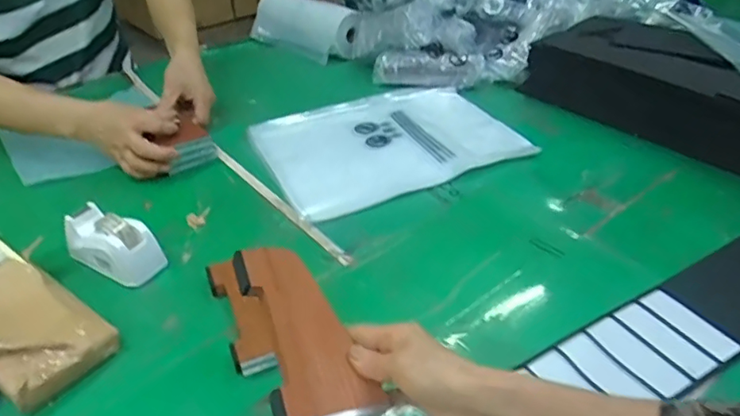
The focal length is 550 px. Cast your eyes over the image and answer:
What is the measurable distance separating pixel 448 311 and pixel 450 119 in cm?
40.4

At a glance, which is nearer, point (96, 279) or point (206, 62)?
point (96, 279)

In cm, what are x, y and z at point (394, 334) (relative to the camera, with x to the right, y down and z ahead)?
(1.8, 9.3, 40.1)

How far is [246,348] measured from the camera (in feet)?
1.673

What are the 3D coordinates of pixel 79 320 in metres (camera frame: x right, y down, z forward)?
(-0.283, 0.109, 0.530)

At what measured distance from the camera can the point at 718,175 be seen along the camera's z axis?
74.8 centimetres

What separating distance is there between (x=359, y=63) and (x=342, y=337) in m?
0.738

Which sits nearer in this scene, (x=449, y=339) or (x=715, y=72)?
(x=449, y=339)

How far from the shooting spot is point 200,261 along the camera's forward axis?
63.5cm

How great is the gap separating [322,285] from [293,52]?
2.399 ft

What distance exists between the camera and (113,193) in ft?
2.491

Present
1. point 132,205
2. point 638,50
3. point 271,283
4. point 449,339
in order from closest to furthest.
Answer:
point 271,283, point 449,339, point 132,205, point 638,50

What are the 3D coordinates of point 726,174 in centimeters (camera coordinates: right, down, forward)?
(48.8, -4.6, 74.6)

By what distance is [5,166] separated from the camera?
2.691ft

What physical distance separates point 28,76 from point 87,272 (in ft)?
1.898

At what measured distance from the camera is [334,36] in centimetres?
111.0

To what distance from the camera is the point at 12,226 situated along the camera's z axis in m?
0.732

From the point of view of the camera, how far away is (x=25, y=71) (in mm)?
1008

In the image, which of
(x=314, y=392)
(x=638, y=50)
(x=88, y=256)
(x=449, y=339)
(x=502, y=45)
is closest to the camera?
(x=314, y=392)

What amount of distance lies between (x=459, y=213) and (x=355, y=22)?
23.15 inches

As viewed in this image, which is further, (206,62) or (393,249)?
(206,62)

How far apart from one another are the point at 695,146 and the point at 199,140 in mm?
704

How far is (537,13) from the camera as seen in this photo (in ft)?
3.222
